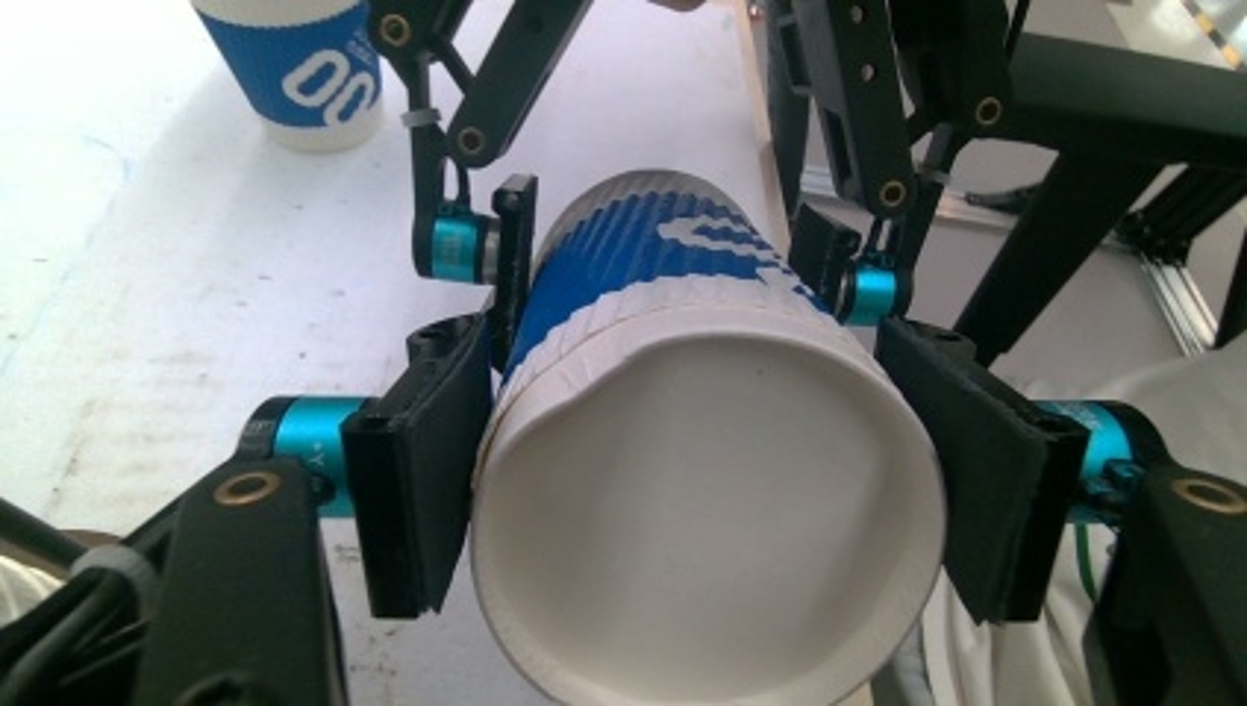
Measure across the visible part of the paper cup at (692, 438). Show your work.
Actual span ≈ 5.2 cm
Endpoints: (486, 438), (924, 438)
Span in the image = 924 - 486 = 438 px
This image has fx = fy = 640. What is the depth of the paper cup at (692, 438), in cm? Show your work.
Depth = focal length · actual span / span in the image = 640 · 5.2 / 438 = 7.6 cm
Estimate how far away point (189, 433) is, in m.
0.228
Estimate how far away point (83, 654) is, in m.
0.058
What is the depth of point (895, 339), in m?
0.100
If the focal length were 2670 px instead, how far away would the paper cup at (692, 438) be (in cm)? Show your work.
Depth = focal length · actual span / span in the image = 2670 · 5.2 / 438 = 31.7 cm
